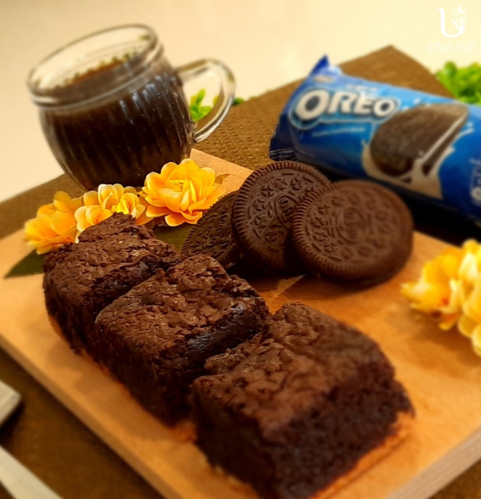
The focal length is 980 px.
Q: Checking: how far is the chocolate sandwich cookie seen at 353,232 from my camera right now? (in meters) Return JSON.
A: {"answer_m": 0.355}
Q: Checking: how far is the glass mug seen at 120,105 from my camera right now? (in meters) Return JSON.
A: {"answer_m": 0.468}
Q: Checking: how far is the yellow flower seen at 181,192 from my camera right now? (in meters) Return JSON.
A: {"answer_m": 0.504}
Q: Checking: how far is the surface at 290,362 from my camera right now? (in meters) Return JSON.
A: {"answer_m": 0.383}
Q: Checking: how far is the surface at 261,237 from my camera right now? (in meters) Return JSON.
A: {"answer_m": 0.430}
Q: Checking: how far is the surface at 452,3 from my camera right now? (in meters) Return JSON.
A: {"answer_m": 0.383}
